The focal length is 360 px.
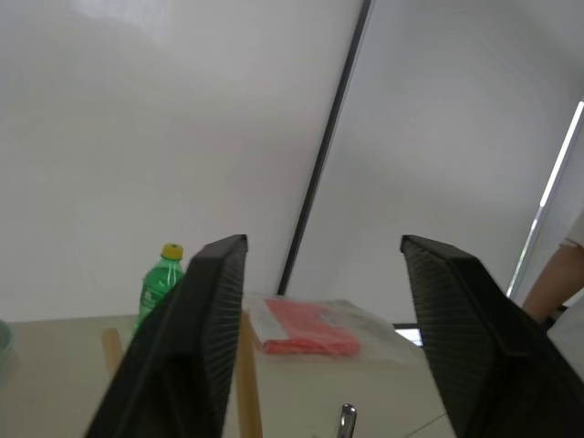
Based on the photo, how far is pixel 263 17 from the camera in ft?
2.784

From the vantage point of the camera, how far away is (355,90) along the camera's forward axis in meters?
1.062

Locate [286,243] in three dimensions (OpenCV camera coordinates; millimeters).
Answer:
(-13, 72, 1089)

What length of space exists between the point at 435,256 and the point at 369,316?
83.0 cm

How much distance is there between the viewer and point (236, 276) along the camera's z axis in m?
0.088

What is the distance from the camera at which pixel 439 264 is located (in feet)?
0.259

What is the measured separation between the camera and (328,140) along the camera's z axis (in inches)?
41.64

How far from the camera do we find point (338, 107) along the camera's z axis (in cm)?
104.3

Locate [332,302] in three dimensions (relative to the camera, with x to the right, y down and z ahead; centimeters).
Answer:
(10.2, 20.3, 88.4)

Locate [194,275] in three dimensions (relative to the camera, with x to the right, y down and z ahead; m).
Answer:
(-0.019, 0.011, 0.072)

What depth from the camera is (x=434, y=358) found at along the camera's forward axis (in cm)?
8.1

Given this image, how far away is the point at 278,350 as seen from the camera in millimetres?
623

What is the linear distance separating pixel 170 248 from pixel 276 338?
0.812 ft

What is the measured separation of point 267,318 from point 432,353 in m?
0.637

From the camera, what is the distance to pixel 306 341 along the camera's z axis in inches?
25.57
